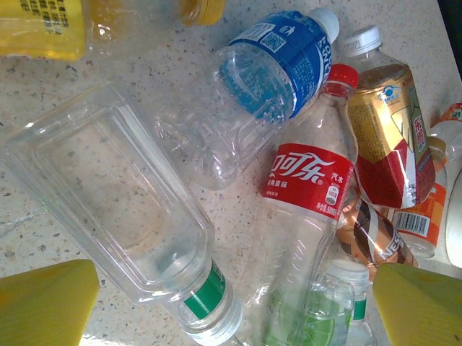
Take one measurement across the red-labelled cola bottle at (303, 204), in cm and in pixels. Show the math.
Real size ≈ 5.9 cm
Opposite edges: (263, 193), (339, 214)
Size in pixels = sqrt((339 - 263)^2 + (214 - 193)^2) = 79 px
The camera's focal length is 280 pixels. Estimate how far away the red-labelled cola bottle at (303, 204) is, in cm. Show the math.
Depth = focal length * real size / size in pixels = 280 * 5.9 / 79 = 20.9 cm
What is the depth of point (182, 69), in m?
0.190
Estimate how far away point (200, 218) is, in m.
0.145
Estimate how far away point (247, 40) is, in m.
0.167
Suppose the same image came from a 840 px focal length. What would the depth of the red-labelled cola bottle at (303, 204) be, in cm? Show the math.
Depth = focal length * real size / size in pixels = 840 * 5.9 / 79 = 62.7 cm
